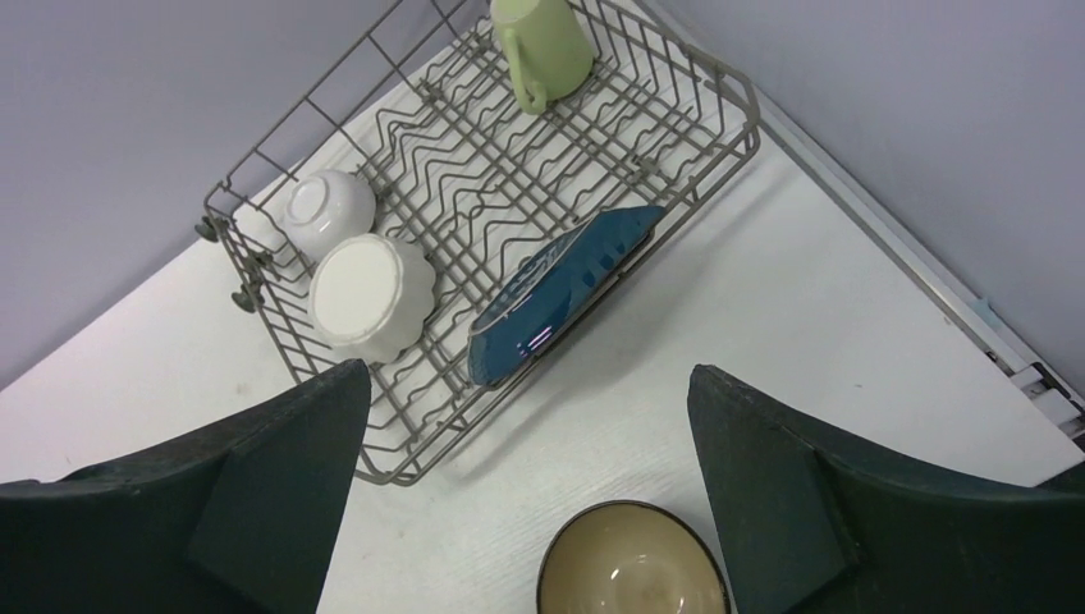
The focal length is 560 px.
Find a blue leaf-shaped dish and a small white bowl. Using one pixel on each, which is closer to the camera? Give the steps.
Blue leaf-shaped dish: pixel (563, 294), depth ≈ 39.8 cm
Small white bowl: pixel (329, 205), depth ≈ 60.0 cm
Compare the depths: 39.8 < 60.0
Answer: blue leaf-shaped dish
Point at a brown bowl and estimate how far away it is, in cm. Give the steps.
Position in the image: (631, 563)
Opposite edges: (544, 557), (712, 557)
Apparent span = 712 - 544 = 168 px
Physical span ≈ 11.6 cm
Depth = focal length × physical span / apparent span = 560 × 11.6 / 168 = 38.7 cm
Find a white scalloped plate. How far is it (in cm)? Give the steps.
Position in the image: (371, 294)
Opposite edges: (310, 285), (433, 310)
Apparent span = √((433 - 310)² + (310 - 285)²) = 126 px
Physical span ≈ 13.2 cm
Depth = focal length × physical span / apparent span = 560 × 13.2 / 126 = 58.7 cm
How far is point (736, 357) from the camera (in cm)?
44.8
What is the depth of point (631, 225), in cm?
40.4
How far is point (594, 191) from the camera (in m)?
0.546
